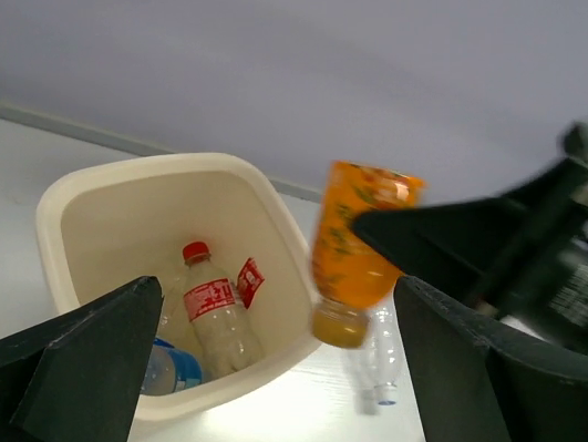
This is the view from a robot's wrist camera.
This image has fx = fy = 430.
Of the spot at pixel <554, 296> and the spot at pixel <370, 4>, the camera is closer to the spot at pixel <554, 296>.
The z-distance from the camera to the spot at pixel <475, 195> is 84.9 cm.
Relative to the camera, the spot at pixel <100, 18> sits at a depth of 54.3 cm.
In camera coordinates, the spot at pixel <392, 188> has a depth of 25.9 cm.
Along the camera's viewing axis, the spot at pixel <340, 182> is 27.1 cm out.
